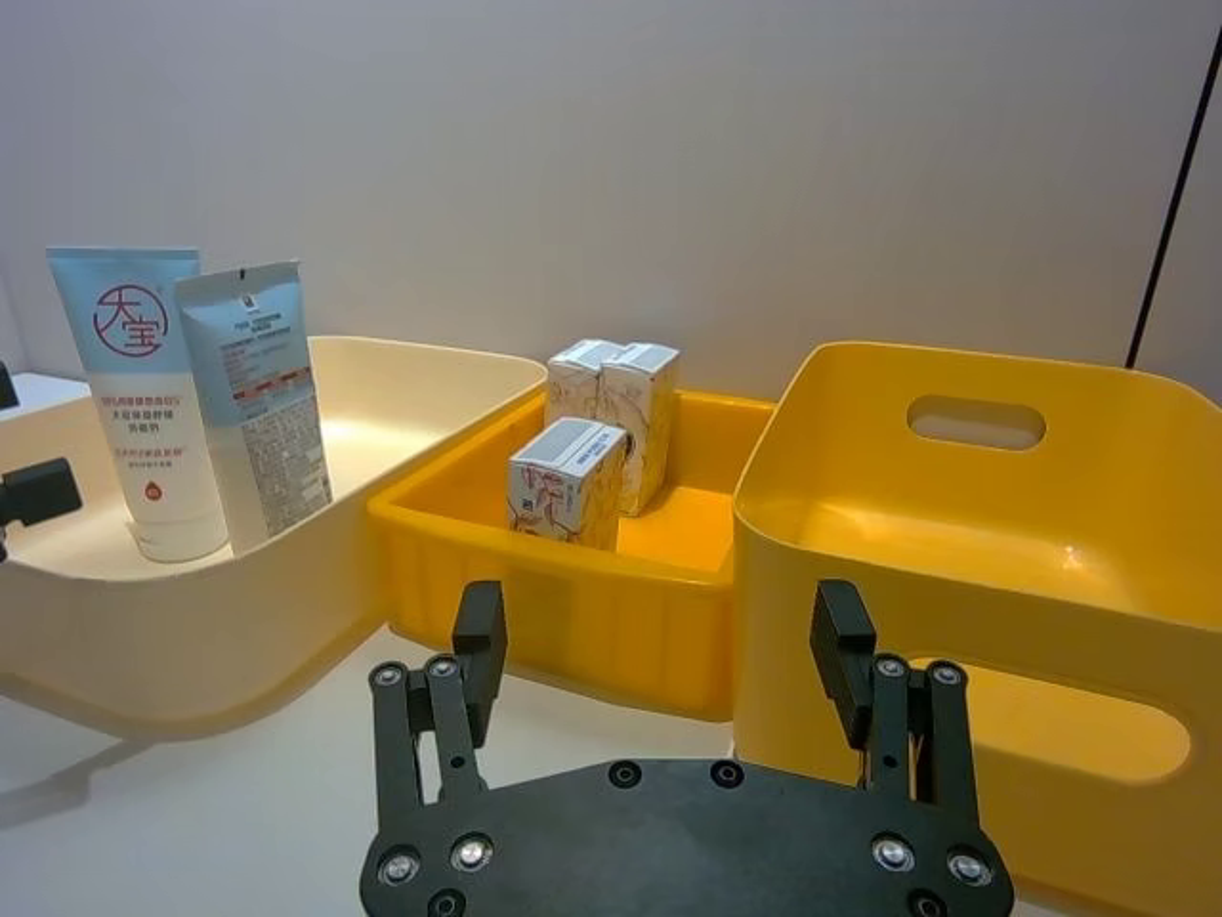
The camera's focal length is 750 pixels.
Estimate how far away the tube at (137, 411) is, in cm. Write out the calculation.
Physical size ≈ 17.5 cm
Edge pixels: (122, 249), (152, 559)
Size in pixels = sqrt((152 - 122)^2 + (559 - 249)^2) = 311 px
Depth = focal length * physical size / size in pixels = 750 * 17.5 / 311 = 42.2 cm
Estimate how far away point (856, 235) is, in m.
0.462
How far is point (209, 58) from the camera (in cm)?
58.0
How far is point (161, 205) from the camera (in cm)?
65.1
